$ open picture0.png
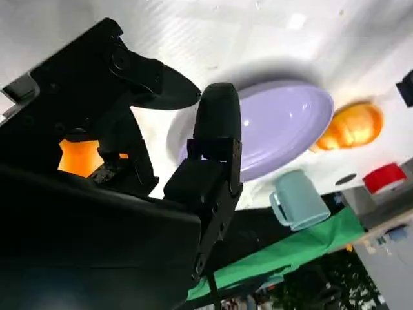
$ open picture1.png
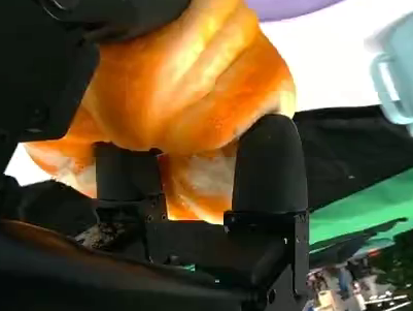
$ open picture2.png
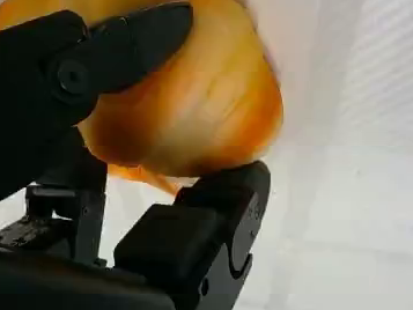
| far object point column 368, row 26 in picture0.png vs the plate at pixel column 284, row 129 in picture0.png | The plate at pixel column 284, row 129 in picture0.png. |
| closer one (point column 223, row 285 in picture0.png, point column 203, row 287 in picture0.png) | Point column 203, row 287 in picture0.png. |
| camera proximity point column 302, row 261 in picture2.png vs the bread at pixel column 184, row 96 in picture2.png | The bread at pixel column 184, row 96 in picture2.png. |
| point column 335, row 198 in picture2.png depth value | 208 mm. |
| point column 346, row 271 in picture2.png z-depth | 255 mm. |
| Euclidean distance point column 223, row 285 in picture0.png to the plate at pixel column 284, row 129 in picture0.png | 781 mm. |
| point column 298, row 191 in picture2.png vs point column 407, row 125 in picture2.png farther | Point column 298, row 191 in picture2.png. |
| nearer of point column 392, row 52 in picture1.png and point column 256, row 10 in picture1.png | Point column 256, row 10 in picture1.png. |
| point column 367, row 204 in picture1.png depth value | 835 mm. |
